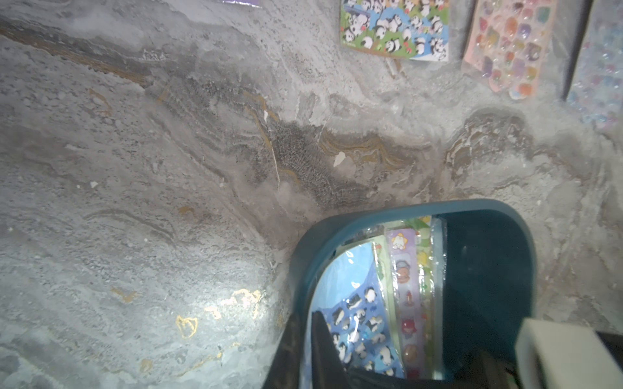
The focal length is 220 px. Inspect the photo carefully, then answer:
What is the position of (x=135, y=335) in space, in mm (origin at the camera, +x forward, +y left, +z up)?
(140, 110, -82)

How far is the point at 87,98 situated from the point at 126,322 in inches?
5.06

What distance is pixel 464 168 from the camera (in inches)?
7.90

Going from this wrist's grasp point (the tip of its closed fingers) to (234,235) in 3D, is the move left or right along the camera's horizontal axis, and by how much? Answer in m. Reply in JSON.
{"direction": "left", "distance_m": 0.050}

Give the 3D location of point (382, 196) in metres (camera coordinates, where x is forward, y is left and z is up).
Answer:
(0.180, -0.063, 0.002)

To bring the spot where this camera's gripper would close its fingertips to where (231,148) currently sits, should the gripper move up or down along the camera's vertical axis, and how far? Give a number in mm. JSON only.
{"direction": "up", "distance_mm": 82}

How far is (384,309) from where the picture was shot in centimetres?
17.9

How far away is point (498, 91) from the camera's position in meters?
0.204

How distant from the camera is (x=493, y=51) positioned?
19.4cm

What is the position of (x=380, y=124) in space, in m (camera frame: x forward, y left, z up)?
(0.174, -0.059, 0.056)

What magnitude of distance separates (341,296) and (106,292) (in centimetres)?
15.3

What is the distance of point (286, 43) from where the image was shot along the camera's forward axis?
0.493 ft

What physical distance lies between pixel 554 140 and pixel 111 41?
0.387 meters

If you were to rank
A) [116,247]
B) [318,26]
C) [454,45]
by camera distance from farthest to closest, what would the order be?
1. [454,45]
2. [318,26]
3. [116,247]

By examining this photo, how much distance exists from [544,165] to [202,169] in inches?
13.00

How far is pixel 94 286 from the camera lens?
13.2 centimetres

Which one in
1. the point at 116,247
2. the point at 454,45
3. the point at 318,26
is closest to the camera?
the point at 116,247

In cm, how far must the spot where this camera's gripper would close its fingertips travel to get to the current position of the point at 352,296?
8.3

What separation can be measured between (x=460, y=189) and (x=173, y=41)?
248 mm

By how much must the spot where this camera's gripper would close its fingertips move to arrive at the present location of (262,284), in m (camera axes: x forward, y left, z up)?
(0.064, 0.032, -0.008)

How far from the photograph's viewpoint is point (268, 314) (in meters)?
0.162

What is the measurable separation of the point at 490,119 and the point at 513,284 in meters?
0.139

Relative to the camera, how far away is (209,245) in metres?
0.148

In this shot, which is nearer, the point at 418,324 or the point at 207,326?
the point at 207,326

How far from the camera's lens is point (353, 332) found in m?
0.171

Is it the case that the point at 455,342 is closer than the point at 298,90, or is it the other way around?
the point at 298,90

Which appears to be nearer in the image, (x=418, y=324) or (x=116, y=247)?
(x=116, y=247)
